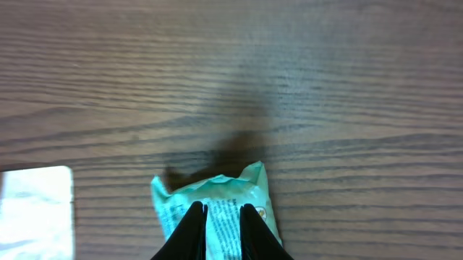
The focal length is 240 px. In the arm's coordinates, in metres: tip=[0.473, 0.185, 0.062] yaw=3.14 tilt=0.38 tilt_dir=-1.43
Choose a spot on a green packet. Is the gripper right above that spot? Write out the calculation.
Green packet: pixel (222, 191)
Going straight down, the gripper lands at: (233, 188)
Gap right in the image: about -0.006 m
Gap up in the image: about -0.001 m
Image right, in the arm's axes = (cos(yaw), sin(yaw)) = (cos(3.14), sin(3.14)) = (-1.000, 0.002)
Image up, in the arm's axes = (-sin(yaw), cos(yaw)) = (-0.002, -1.000)
Move = gap right * image right + gap up * image up = -0.006 * (-1.000, 0.002) + (-0.001) * (-0.002, -1.000) = (0.006, 0.001) m
Target = tip + move = (0.473, 0.185) + (0.006, 0.001) = (0.479, 0.186) m
Length of the move = sqrt(0.006^2 + 0.001^2) = 0.006 m
Lined up (within 0.02 m)? 0.006 < 0.02, so yes
